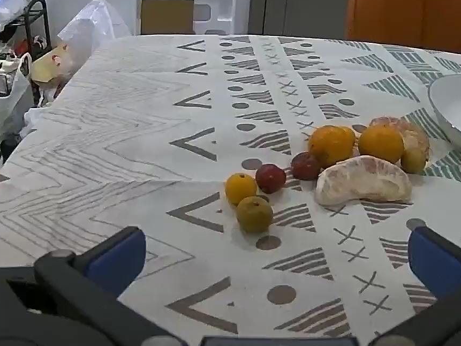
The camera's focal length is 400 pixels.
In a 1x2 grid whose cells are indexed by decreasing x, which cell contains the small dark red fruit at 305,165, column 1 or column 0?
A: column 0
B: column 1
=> A: column 0
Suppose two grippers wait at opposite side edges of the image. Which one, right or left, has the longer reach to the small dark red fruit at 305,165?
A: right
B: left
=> B: left
